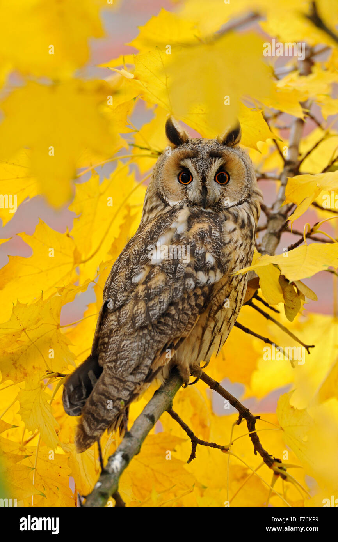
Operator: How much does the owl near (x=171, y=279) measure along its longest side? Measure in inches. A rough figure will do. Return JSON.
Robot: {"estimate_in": 13}
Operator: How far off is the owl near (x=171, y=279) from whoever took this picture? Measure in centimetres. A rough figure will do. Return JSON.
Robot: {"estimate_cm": 54}
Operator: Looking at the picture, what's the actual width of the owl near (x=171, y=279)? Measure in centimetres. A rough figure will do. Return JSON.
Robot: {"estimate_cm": 12}
